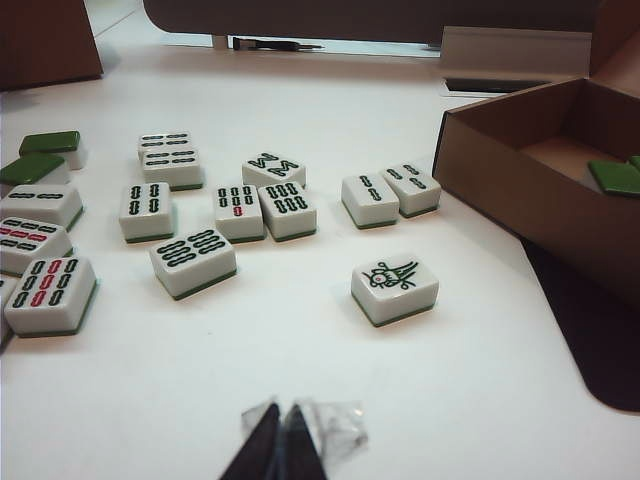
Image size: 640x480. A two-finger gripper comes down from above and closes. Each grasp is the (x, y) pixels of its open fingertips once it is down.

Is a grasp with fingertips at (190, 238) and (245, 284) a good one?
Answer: Yes

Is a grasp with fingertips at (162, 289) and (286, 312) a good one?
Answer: No

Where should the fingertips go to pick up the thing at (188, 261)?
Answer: [[141, 257], [250, 284]]

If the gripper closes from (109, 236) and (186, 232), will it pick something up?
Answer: Yes

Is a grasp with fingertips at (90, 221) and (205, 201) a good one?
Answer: Yes

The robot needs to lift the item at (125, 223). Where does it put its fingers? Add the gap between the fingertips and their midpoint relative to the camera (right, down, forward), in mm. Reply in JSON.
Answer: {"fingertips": [[109, 223], [190, 213]], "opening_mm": 56, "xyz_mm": [-131, -17, 336]}

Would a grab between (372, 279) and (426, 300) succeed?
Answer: No

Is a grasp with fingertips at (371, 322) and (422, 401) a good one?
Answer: No

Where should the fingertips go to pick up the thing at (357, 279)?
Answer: [[358, 264], [431, 330]]

